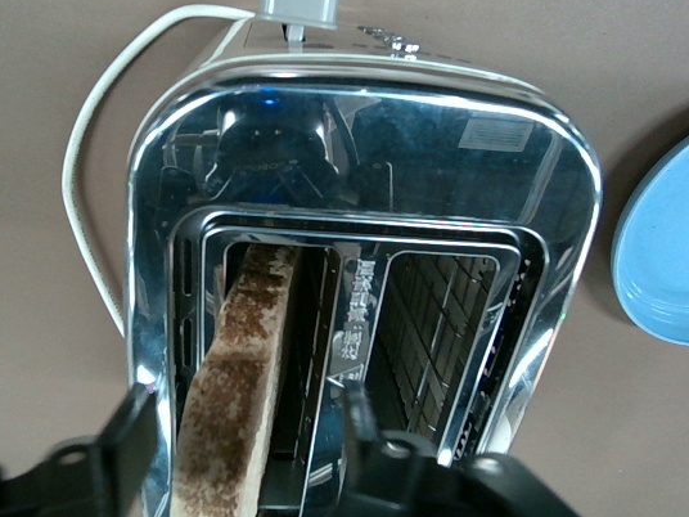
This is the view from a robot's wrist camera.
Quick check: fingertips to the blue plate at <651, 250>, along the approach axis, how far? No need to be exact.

The blue plate at <651, 250>: 20 cm.

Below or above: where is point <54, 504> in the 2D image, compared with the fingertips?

Point <54, 504> appears below the fingertips in the 2D image.

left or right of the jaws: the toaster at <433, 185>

right

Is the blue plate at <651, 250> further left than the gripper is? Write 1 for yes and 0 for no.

0

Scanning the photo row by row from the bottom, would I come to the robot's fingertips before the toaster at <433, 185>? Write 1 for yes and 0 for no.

1.

